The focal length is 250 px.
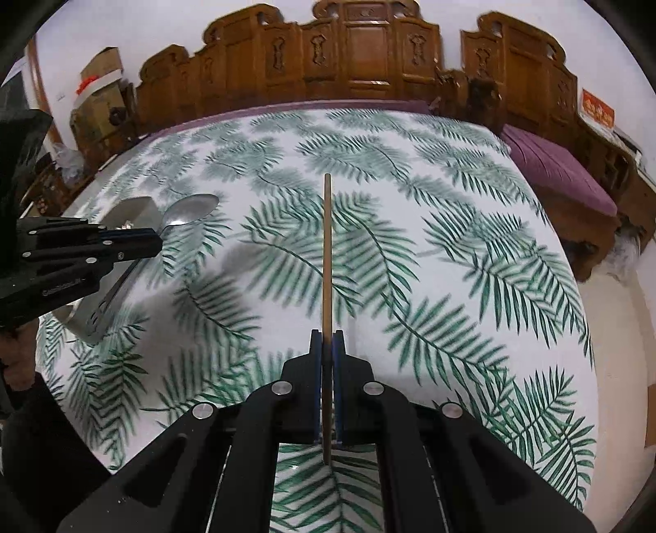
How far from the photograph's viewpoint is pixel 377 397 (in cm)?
7.5

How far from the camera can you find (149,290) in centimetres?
24.2

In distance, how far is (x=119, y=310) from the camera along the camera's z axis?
0.227 meters

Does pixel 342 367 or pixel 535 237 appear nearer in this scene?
pixel 342 367

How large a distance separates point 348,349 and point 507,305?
0.155 metres

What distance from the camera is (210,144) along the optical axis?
0.511 m

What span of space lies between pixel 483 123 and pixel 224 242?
82.2 cm

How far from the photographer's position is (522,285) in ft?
0.653

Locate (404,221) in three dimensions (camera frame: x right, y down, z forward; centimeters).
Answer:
(8.6, -6.1, 26.6)

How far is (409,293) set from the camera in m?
0.210

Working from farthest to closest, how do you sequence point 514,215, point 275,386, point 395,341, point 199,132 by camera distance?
1. point 199,132
2. point 514,215
3. point 395,341
4. point 275,386

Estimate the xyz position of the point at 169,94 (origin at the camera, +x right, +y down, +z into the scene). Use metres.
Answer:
(-1.092, -1.266, 1.151)

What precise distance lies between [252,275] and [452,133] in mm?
500

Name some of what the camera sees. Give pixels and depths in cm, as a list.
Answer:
- steel holder [133, 211]: 30.6 cm
- chopstick [327, 254]: 16.0 cm
- spoon [190, 209]: 18.5 cm

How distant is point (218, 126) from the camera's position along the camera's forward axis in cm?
60.6

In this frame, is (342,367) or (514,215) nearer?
(342,367)

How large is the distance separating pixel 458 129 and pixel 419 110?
55.5 cm

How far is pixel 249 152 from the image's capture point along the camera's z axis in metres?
0.428
